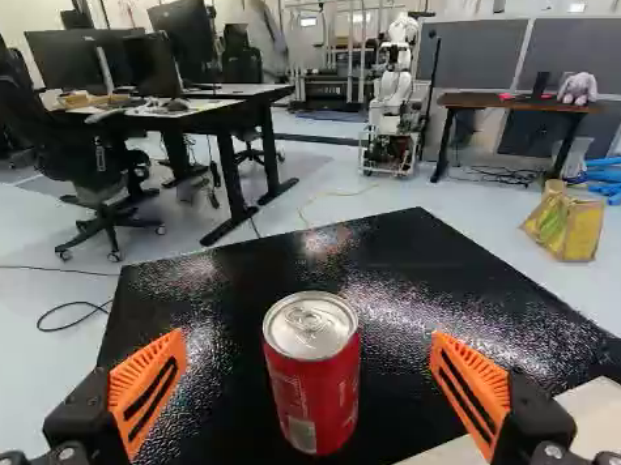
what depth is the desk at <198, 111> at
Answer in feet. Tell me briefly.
Roughly 5.7 feet.

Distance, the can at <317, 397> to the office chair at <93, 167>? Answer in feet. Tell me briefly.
Roughly 6.4 feet in a straight line.

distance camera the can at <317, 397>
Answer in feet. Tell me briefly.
Roughly 0.5 feet from the viewpoint.

